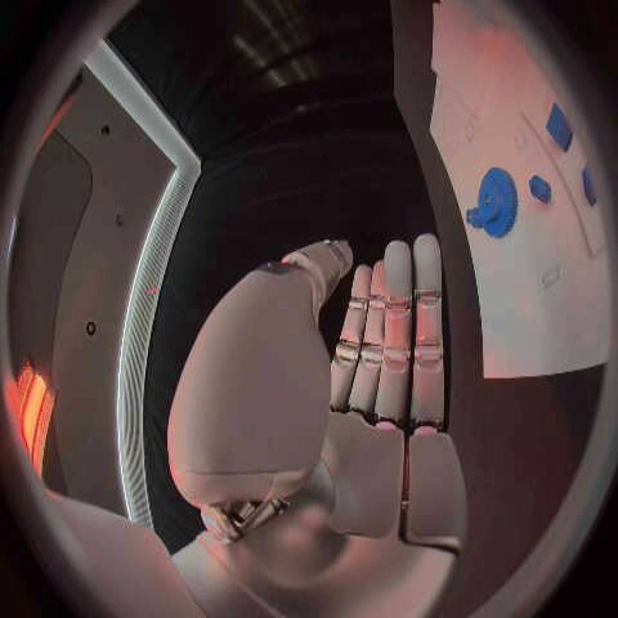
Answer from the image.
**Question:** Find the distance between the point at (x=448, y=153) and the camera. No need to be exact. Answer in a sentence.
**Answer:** Measured from the camera, the point at (x=448, y=153) is 21 cm away.

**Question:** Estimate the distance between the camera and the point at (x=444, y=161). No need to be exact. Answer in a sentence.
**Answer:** From where the picture was taken, the point at (x=444, y=161) is about 23 cm away.

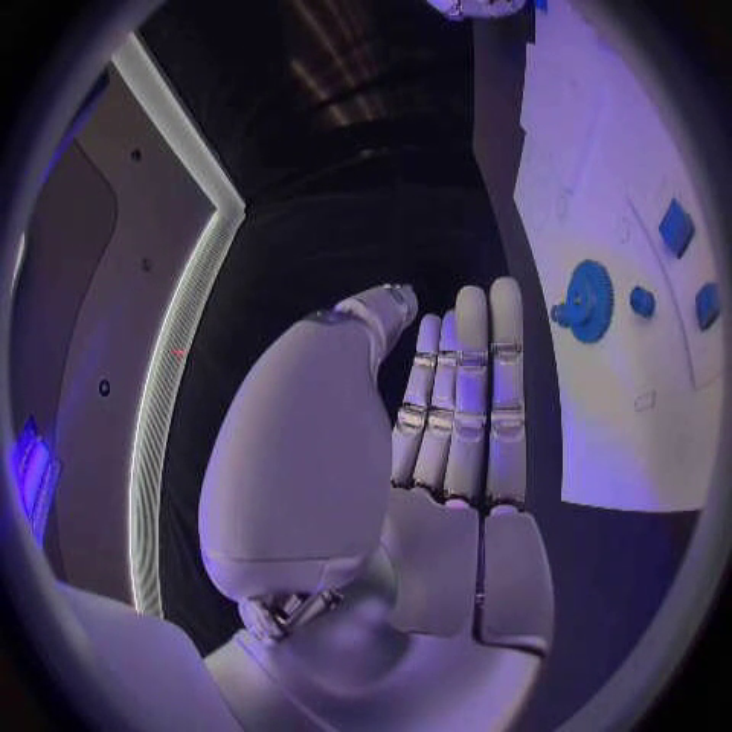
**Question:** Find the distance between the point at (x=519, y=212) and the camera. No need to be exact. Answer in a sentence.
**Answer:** Measured from the camera, the point at (x=519, y=212) is 28 cm away.

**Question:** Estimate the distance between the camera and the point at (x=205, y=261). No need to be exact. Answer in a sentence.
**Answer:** From where the picture was taken, the point at (x=205, y=261) is about 115 cm away.

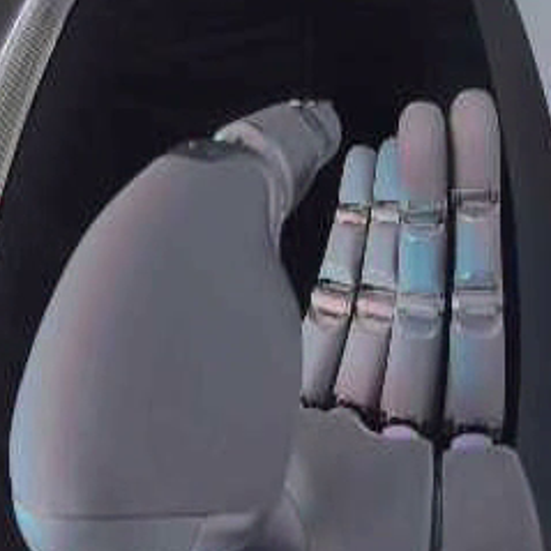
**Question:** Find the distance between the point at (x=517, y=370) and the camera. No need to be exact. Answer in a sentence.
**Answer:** Measured from the camera, the point at (x=517, y=370) is 28 cm away.

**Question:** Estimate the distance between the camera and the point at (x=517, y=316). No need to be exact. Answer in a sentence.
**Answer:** From where the picture was taken, the point at (x=517, y=316) is about 29 cm away.

